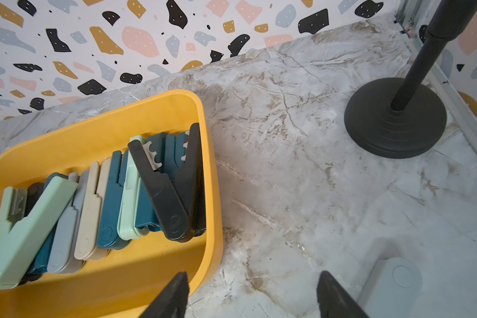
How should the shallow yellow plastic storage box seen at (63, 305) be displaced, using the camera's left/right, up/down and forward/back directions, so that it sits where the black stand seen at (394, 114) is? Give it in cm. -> 43.0 cm to the right, 23.2 cm up, 1.3 cm back
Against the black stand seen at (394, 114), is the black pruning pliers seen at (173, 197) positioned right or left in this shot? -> left
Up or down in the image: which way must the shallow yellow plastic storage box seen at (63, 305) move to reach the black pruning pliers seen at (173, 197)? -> up
